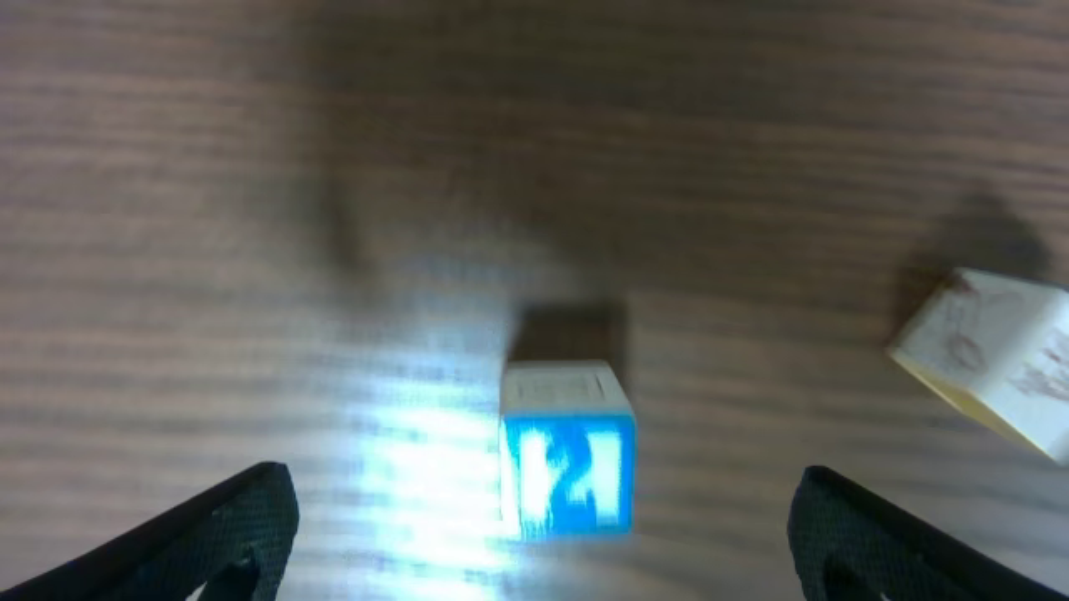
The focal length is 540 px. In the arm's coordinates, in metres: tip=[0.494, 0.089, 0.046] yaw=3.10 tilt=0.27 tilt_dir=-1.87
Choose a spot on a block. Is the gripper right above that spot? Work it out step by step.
Block: pixel (565, 408)
Going straight down, the gripper lands at: (526, 439)
Error right in the picture ~ 0.009 m
Error up in the picture ~ 0.005 m
Picture right, in the arm's axes = (cos(yaw), sin(yaw)) = (cos(3.10), sin(3.10)) = (-0.999, 0.042)
Picture up, in the arm's axes = (-sin(yaw), cos(yaw)) = (-0.042, -0.999)
Move = error right * picture right + error up * picture up = 0.009 * (-0.999, 0.042) + 0.005 * (-0.042, -0.999) = (-0.009, -0.005) m
Goal = tip + move = (0.494, 0.089) + (-0.009, -0.005) = (0.485, 0.084) m
Length of the move = sqrt((-0.009)**2 + (-0.005)**2) = 0.010 m
Lined up (within 0.02 m)? 0.010 < 0.02, so yes
